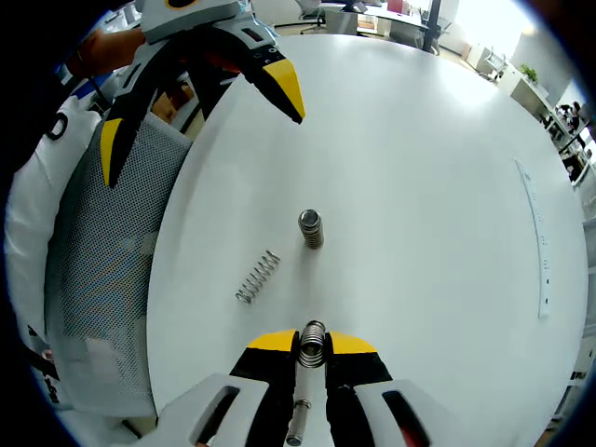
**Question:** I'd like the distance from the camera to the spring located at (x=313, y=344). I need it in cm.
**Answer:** Around 9.3 cm

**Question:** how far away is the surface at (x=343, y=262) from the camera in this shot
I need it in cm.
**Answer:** Around 17.5 cm

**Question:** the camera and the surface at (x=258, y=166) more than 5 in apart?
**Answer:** Yes

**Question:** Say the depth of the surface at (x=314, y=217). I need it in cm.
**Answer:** Around 12.5 cm

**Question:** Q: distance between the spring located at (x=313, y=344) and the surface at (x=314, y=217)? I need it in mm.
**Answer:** Around 76 mm

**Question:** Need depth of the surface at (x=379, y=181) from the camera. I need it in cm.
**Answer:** Around 19.3 cm

